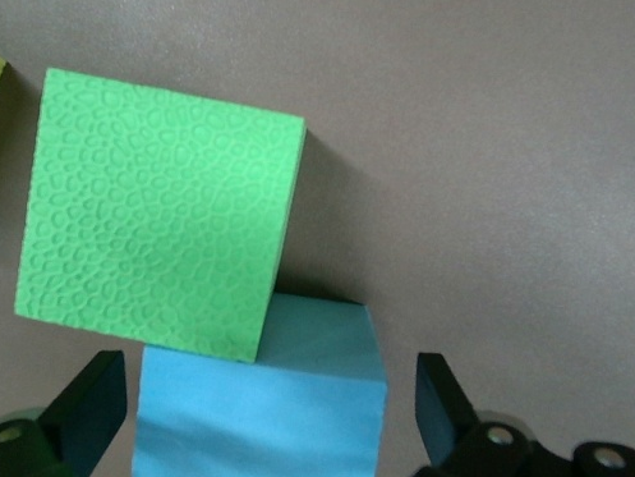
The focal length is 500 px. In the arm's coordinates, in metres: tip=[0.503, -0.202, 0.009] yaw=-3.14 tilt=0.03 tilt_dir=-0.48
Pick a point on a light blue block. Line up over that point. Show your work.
Light blue block: pixel (260, 414)
Spot straight below the gripper: (270, 384)
Gap right in the picture ≈ 0.001 m
Gap up in the picture ≈ 0.012 m, after correcting for the viewing angle (in raw pixels, the point is below the landing spot)
Picture right, in the arm's axes = (cos(yaw), sin(yaw)) = (cos(-3.14), sin(-3.14)) = (-1.000, -0.002)
Picture up, in the arm's axes = (-sin(yaw), cos(yaw)) = (0.002, -1.000)
Move = gap right × picture right + gap up × picture up = 0.001 × (-1.000, -0.002) + 0.012 × (0.002, -1.000) = (-0.001, -0.012) m
Goal = tip + move = (0.503, -0.202) + (-0.001, -0.012) = (0.502, -0.214) m
Length of the move = √((-0.001)² + (-0.012)²) = 0.012 m
Lined up before the move (within 0.02 m)? 0.012 < 0.02, so yes
